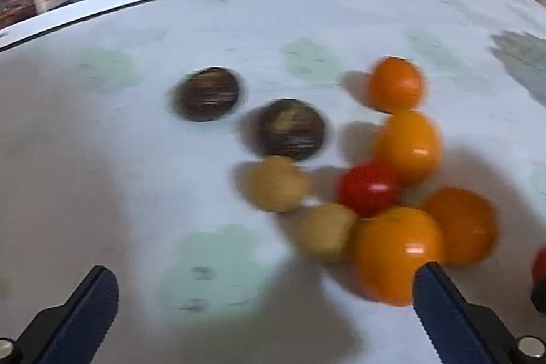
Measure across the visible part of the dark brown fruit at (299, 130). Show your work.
True size ≈ 3.6 cm
Edges: (257, 123), (325, 135)
Size in pixels = √((325 - 257)² + (135 - 123)²) = 69 px
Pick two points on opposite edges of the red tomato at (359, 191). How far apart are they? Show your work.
True size ≈ 2.9 cm
Edges: (337, 198), (397, 182)
Size in pixels = √((397 - 337)² + (198 - 182)²) = 62 px
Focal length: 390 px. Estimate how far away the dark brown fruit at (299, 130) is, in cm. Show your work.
Distance = focal length · true size / size in pixels = 390 · 3.6 / 69 = 20.3 cm
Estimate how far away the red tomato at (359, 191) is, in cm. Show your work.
Distance = focal length · true size / size in pixels = 390 · 2.9 / 62 = 18.2 cm
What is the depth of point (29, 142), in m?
0.205
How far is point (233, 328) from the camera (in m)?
0.140
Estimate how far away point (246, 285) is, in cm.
15.4
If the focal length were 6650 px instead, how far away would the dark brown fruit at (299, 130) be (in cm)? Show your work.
Distance = focal length · true size / size in pixels = 6650 · 3.6 / 69 = 347.0 cm
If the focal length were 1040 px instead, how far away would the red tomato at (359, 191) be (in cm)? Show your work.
Distance = focal length · true size / size in pixels = 1040 · 2.9 / 62 = 48.6 cm
